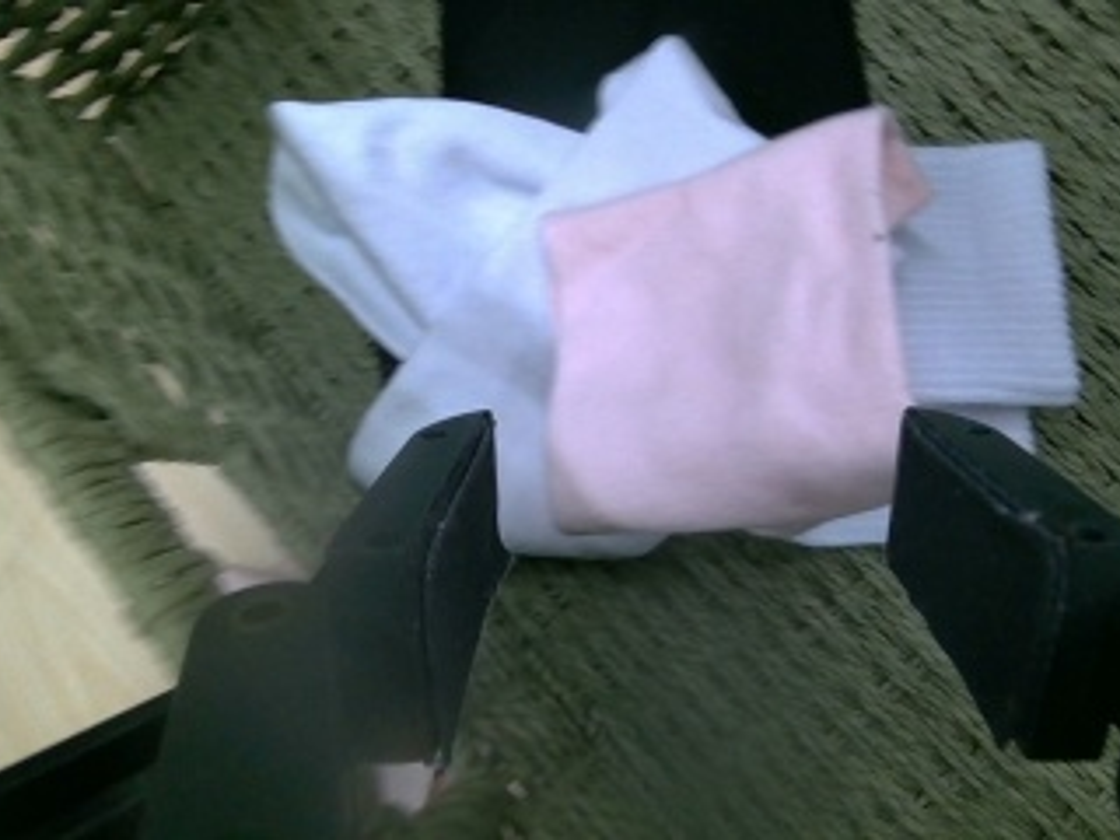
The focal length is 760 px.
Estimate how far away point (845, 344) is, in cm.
14.7
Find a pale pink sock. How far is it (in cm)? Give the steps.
Location: (729, 386)
Edges: (733, 162), (743, 526)
Apparent size = sqrt((743 - 733)**2 + (526 - 162)**2) = 364 px
Physical size ~ 8.1 cm
Depth = focal length * physical size / apparent size = 760 * 8.1 / 364 = 16.9 cm
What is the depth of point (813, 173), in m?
0.162
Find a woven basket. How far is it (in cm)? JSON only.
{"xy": [719, 694], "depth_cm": 20.6}
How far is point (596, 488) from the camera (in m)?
0.166
